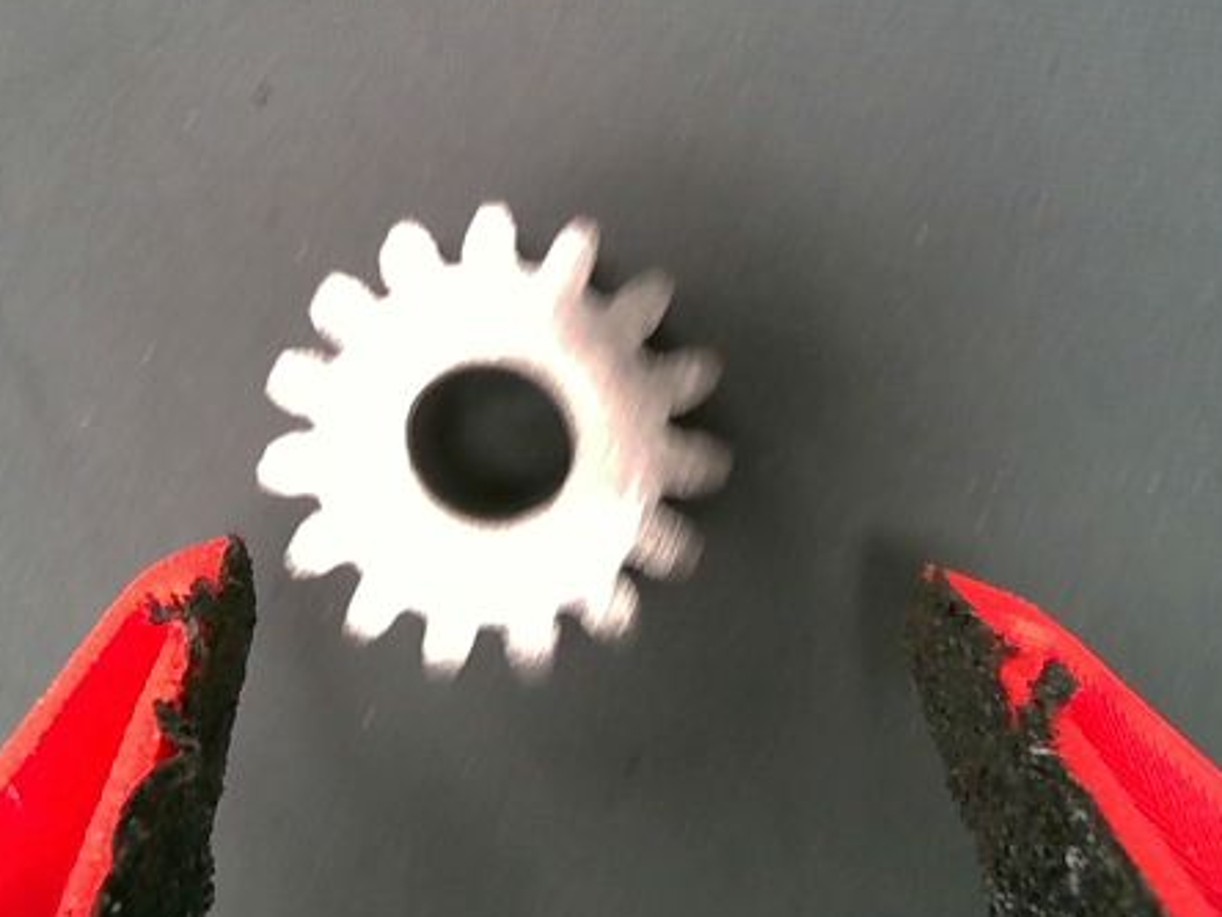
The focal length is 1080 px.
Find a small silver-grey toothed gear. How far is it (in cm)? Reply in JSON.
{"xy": [485, 309], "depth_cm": 9.6}
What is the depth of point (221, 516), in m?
0.121
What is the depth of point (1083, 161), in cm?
11.3
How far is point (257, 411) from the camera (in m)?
0.121
